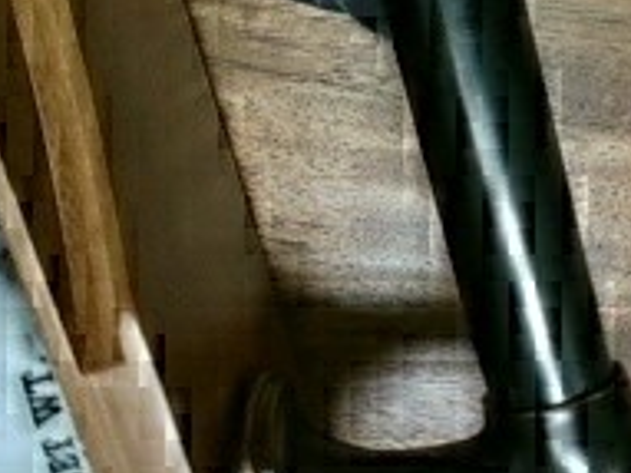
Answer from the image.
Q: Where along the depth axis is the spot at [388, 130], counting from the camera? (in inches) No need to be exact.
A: It's 9 in away.
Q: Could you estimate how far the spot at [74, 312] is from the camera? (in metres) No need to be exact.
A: 0.14 m, roughly.
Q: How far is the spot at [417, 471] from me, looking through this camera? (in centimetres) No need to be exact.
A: Approximately 16 cm.
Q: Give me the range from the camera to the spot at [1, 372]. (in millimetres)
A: Around 177 mm.
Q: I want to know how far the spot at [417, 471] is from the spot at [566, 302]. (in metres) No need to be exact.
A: My estimate is 0.04 m.
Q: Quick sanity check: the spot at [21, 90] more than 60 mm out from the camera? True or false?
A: True
